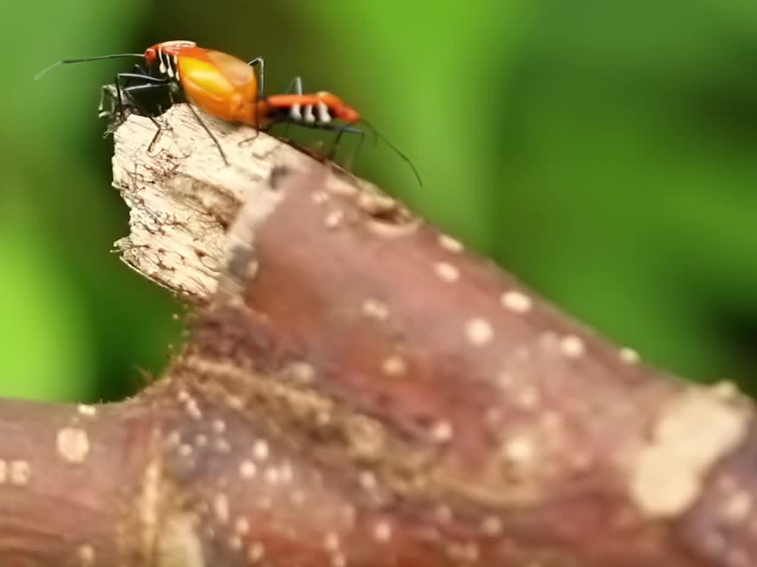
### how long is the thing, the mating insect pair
approximately 39 millimeters

